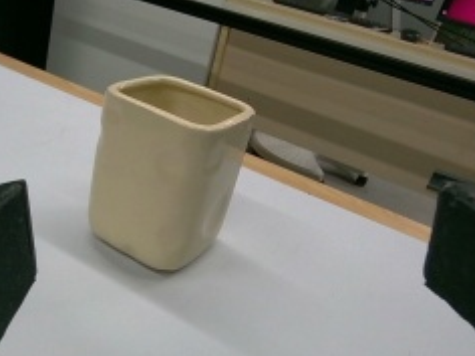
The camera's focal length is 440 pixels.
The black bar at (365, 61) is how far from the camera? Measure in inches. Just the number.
41.0
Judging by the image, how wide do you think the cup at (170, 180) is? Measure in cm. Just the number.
9.2
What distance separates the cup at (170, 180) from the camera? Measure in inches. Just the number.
9.9
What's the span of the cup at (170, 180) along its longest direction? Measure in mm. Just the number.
129
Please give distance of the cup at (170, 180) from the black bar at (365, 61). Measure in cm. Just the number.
93.6
